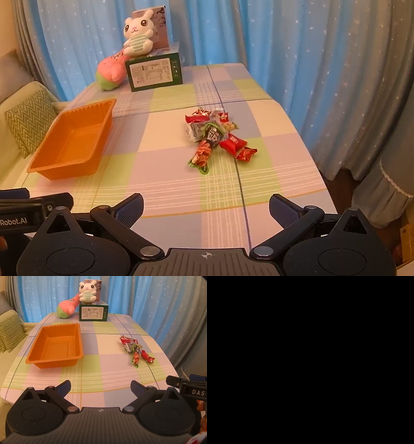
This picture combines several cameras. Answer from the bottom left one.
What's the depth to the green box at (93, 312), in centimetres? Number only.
61.9

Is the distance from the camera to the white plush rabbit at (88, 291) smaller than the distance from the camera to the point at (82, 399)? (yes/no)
no

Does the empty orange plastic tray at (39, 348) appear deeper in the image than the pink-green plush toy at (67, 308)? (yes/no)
no

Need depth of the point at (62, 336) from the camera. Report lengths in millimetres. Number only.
487

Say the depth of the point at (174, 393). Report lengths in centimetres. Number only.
6.7

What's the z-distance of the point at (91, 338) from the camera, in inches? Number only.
19.8

